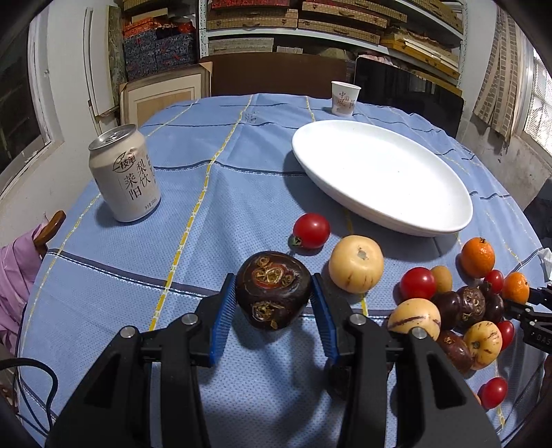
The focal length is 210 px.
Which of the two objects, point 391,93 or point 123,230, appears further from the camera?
point 391,93

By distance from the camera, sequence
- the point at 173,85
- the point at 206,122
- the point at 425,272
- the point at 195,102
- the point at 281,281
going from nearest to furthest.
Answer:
the point at 281,281 → the point at 425,272 → the point at 206,122 → the point at 195,102 → the point at 173,85

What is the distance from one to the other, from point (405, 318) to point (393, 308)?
31mm

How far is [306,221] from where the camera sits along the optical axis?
0.164 metres

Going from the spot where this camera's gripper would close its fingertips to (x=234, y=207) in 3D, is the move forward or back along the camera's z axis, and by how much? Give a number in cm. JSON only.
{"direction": "forward", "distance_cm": 7.0}

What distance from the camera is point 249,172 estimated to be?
0.822 feet

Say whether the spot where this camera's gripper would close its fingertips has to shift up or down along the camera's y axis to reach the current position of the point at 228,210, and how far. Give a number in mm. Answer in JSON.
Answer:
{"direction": "up", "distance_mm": 50}

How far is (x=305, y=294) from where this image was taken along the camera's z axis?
0.106 m

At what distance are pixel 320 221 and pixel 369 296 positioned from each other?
0.235 ft

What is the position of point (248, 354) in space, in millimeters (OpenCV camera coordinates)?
(-15, 79, 115)

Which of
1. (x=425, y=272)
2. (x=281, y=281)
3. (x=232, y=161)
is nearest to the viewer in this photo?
(x=281, y=281)

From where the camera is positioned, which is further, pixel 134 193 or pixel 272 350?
pixel 134 193

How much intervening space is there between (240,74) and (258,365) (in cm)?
134.5

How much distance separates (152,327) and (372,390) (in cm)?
14.0

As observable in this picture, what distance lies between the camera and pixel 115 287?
0.137 m

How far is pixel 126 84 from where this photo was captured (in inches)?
34.98

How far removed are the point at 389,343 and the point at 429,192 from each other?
0.261 metres

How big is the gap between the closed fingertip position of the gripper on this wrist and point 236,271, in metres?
0.035

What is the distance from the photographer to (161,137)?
31.9 cm

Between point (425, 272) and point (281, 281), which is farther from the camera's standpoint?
point (425, 272)

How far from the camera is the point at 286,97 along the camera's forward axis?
1.685ft

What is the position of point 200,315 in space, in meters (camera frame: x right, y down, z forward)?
(-0.030, 0.036, 0.079)

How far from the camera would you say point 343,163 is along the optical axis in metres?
0.260

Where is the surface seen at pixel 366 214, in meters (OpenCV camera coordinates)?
(0.079, -0.011, 0.168)

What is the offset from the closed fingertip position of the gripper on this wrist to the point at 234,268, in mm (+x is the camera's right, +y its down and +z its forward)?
(-28, -4, 24)

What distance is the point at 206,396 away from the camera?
9.2 cm

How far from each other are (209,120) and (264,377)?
437mm
